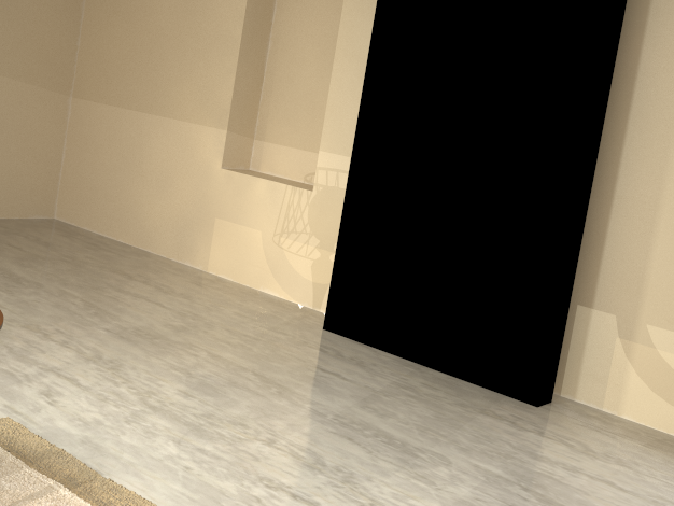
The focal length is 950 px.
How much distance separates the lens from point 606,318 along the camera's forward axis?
4.05m

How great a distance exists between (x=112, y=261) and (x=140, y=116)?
1001mm

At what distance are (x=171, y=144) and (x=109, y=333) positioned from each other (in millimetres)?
1955

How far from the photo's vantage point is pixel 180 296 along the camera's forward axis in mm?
4869

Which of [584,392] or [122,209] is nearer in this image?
[584,392]

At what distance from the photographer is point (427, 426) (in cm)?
352

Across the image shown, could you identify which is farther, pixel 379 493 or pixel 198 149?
pixel 198 149

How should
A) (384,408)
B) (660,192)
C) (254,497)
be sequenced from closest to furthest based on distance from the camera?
1. (254,497)
2. (384,408)
3. (660,192)

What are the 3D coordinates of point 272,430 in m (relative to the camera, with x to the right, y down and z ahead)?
(-0.21, 0.59, 3.24)

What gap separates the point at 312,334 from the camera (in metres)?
4.56

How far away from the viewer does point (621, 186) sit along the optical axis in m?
3.99

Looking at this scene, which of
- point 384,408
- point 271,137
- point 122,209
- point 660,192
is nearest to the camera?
point 384,408

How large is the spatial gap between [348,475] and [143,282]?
2.39m

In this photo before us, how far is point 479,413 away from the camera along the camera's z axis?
377cm

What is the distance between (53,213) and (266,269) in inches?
77.0

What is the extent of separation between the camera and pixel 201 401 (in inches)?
134

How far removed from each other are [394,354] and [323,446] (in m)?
1.30

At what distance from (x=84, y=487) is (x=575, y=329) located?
2330 mm

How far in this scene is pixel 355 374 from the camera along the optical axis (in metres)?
4.03

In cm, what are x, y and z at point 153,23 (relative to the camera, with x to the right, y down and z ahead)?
(-113, -141, 580)

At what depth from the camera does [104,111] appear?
6.11 metres

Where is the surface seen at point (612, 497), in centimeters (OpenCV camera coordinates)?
(89, 79, 313)

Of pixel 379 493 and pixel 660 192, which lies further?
pixel 660 192
